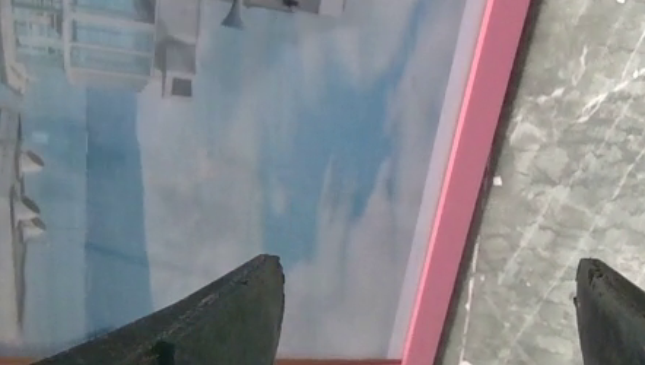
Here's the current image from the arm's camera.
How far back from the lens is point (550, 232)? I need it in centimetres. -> It's about 31.9 centimetres away.
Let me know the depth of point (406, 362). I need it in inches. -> Close to 15.9 inches.
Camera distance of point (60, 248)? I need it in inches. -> Approximately 13.4 inches.
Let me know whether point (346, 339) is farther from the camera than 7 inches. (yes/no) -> yes
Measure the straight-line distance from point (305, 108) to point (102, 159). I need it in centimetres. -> Approximately 9.8 centimetres.
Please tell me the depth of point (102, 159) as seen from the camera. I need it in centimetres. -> I'd estimate 32.7 centimetres.
